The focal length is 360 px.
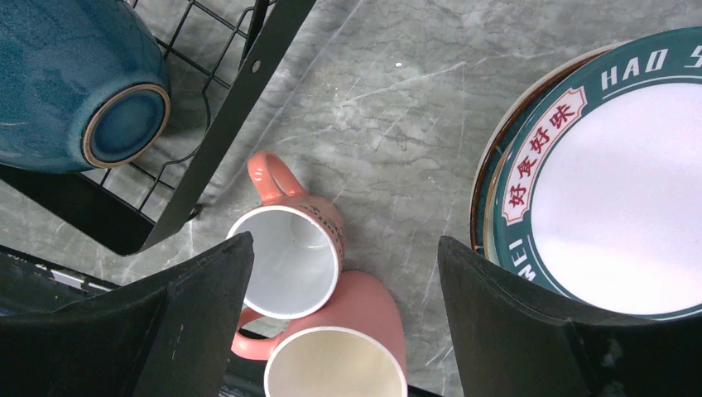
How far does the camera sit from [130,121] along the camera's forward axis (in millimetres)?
213

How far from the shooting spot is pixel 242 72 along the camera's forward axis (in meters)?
0.208

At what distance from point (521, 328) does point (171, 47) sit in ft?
0.909

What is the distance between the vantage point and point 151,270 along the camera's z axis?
318 mm

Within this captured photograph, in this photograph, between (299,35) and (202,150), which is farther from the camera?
(299,35)

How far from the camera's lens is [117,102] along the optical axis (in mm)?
194

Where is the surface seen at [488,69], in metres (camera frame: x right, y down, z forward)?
(0.093, -0.091, 0.254)

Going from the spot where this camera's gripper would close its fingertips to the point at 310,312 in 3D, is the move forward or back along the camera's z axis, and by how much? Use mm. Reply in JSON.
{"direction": "forward", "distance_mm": 59}

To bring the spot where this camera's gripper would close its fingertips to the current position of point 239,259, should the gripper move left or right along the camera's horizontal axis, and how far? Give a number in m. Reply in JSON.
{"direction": "left", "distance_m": 0.038}

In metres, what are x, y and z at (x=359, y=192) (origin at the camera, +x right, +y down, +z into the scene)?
(0.002, -0.004, 0.282)

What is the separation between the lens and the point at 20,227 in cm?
32.4

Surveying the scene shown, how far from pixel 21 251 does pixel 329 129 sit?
311 mm

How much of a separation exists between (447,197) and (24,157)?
10.33 inches

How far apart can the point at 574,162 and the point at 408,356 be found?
0.203 metres

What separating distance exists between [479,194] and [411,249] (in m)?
0.078

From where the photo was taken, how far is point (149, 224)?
10.85 inches

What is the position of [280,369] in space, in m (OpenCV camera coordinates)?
(-0.045, 0.099, 0.206)

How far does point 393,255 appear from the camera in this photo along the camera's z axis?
29.0 centimetres

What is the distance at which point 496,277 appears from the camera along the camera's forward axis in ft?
0.316

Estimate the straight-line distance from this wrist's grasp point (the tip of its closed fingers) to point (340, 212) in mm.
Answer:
139

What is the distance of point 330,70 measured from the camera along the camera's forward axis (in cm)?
26.5

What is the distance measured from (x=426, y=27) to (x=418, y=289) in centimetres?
20.0

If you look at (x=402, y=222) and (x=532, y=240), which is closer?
(x=532, y=240)

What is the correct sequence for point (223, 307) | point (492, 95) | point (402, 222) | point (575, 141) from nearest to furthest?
point (223, 307)
point (575, 141)
point (492, 95)
point (402, 222)

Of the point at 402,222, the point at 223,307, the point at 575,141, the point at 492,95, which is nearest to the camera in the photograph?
the point at 223,307

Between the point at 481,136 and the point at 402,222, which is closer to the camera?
the point at 481,136

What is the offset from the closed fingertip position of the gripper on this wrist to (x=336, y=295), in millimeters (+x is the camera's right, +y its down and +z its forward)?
(-8, 45, 81)
